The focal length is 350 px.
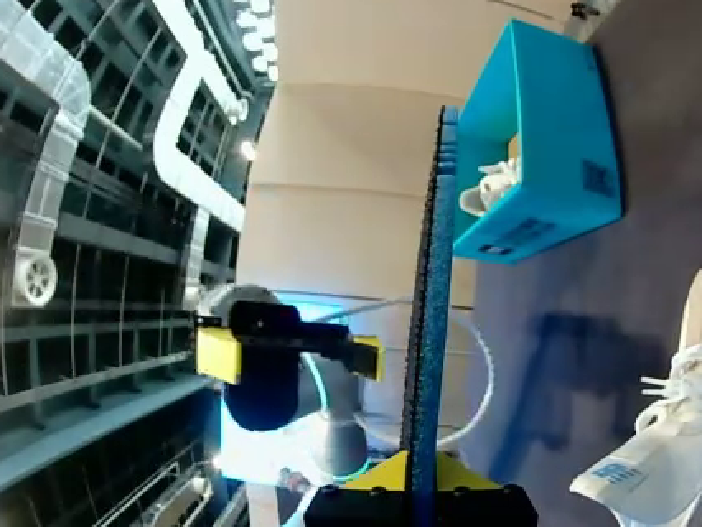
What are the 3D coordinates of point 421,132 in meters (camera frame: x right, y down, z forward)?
(0.418, -0.873, 2.141)

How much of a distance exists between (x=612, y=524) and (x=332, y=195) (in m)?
2.062

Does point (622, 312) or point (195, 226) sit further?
point (195, 226)

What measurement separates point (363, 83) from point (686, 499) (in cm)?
255.7

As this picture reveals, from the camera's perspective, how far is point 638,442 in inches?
4.76

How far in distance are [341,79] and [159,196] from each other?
4402 millimetres

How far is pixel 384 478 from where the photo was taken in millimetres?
82

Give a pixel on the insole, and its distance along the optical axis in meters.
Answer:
[427, 415], 0.083 meters

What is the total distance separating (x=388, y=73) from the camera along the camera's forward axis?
6.937 ft

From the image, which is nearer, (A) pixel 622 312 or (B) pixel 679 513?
(B) pixel 679 513

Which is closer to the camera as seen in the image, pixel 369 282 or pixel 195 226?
pixel 369 282

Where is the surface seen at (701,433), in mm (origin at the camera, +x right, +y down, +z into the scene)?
(179, 81, 93)

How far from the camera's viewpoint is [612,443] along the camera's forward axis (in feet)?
0.858

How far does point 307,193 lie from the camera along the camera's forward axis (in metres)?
2.119

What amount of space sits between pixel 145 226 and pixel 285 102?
4.135 m

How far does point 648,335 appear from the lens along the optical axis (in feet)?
0.811

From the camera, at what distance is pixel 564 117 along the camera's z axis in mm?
336

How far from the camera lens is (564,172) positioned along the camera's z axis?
12.68 inches
